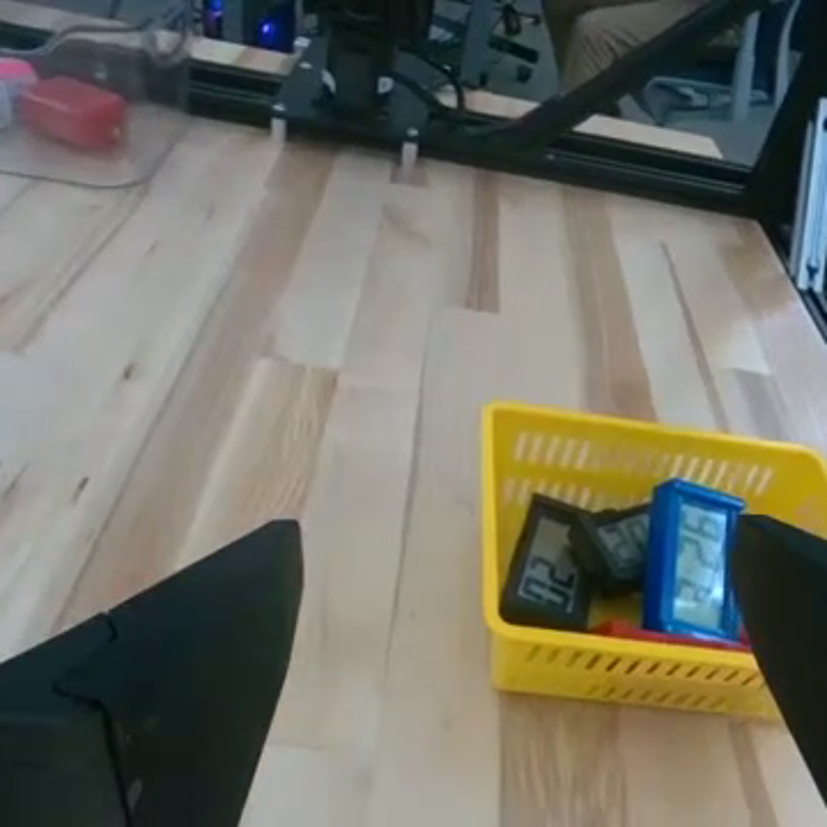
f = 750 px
Is the breadth of the red block at (74, 113) smaller than 63 mm?
A) Yes B) No
=> A)
Tell me how far into the scene the red block at (74, 113) sits, measured from the camera.
A) 907 mm B) 472 mm
=> B)
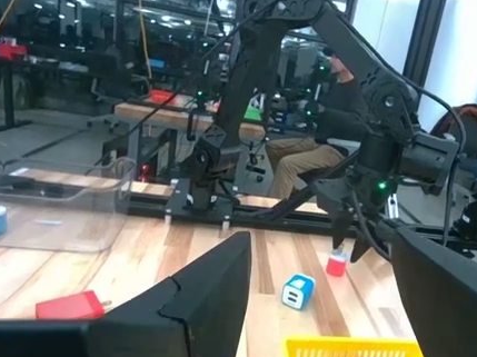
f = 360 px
Is the breadth of the blue block at (297, 291) smaller than 20 mm?
A) No B) Yes
=> A)
Tell me how far into the scene the red block at (80, 306) sits, measured from the camera.
A) 248 mm B) 384 mm
=> B)
